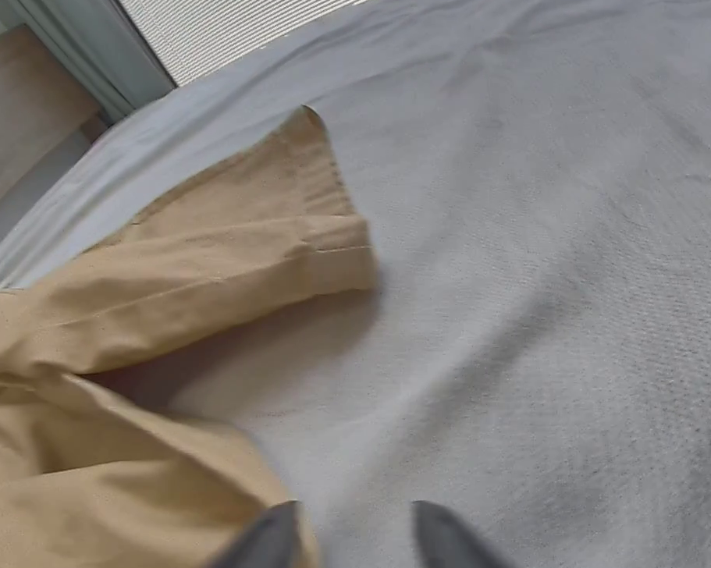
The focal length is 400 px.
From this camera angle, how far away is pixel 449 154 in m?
0.205

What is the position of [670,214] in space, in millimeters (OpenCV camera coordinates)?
(112, -25, 120)

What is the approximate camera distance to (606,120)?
17.0 cm

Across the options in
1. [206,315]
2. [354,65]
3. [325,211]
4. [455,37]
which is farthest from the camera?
[354,65]

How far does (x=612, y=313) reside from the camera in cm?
10.8

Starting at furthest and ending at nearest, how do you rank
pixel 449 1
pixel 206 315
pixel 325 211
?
pixel 449 1 > pixel 325 211 > pixel 206 315

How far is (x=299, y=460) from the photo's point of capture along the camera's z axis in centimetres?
12.4

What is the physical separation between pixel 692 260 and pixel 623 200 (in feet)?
0.124

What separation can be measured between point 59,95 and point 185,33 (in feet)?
1.421

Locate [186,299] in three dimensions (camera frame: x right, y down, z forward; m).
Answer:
(-0.060, 0.005, 0.137)

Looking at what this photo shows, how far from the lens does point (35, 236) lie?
603 mm

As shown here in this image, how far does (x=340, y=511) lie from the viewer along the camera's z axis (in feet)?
0.350

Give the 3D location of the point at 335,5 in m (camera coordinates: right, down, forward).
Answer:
(-0.053, -0.742, 0.949)

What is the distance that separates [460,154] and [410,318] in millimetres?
104

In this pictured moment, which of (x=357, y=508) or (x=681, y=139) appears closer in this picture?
(x=357, y=508)

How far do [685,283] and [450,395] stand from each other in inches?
3.18

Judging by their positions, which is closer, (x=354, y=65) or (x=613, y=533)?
(x=613, y=533)

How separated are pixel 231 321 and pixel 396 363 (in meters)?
0.060

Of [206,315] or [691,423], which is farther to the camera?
[206,315]

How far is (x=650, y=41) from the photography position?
0.205 metres

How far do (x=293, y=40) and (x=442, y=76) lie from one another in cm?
59.5

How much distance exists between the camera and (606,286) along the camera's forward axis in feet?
0.375

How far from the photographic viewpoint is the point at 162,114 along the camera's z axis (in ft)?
2.656
